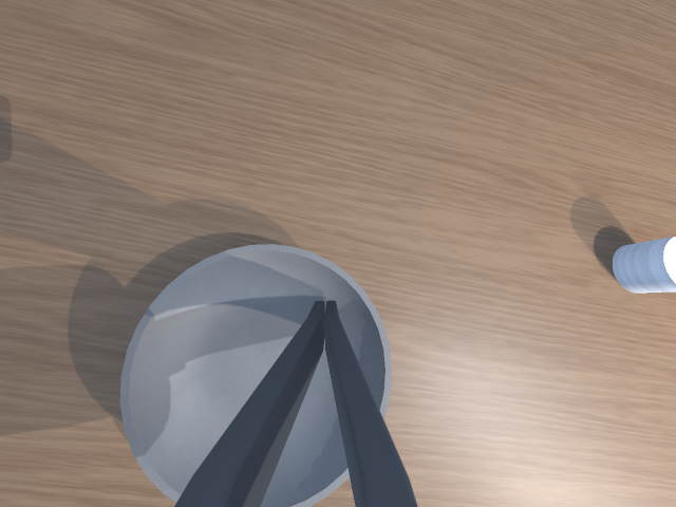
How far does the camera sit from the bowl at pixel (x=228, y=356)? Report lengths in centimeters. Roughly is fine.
I'd estimate 14 cm.
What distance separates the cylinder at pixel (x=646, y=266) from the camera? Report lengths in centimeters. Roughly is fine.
17 cm from the camera.
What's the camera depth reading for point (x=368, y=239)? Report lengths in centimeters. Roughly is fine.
Approximately 16 cm.
